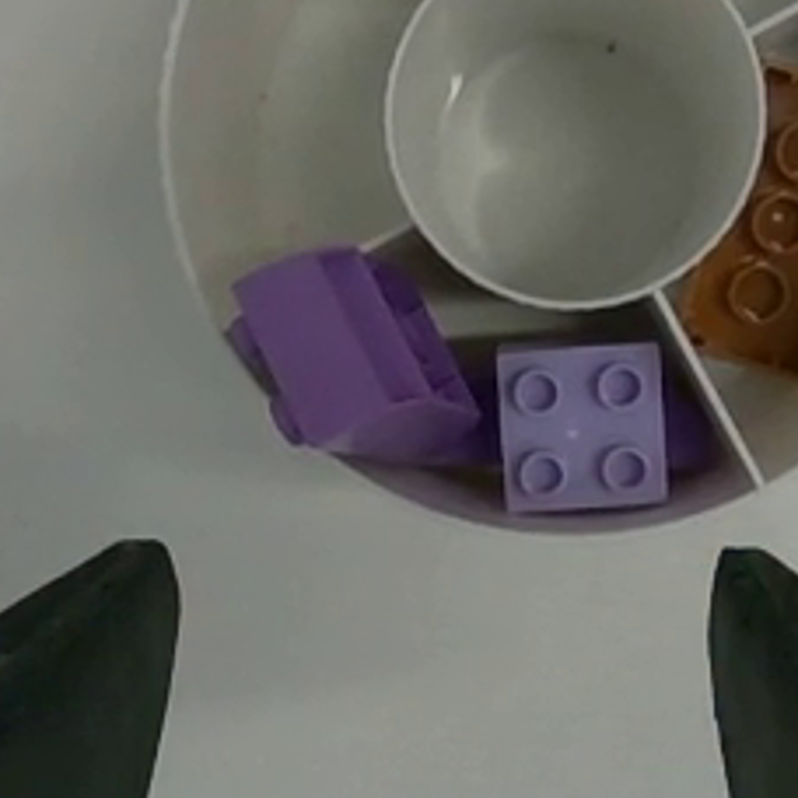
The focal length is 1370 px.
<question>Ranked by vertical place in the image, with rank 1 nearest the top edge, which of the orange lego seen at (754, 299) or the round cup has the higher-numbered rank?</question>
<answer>the orange lego</answer>
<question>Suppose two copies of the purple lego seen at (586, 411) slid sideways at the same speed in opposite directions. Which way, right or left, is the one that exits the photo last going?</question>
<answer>left</answer>
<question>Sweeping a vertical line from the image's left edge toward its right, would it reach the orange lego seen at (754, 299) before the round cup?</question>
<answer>no</answer>
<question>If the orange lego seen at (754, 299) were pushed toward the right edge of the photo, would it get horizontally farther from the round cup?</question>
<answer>yes</answer>
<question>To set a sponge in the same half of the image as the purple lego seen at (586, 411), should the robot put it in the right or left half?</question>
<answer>right</answer>
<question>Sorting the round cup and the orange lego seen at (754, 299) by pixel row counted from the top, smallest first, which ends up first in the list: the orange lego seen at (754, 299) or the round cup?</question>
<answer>the round cup</answer>
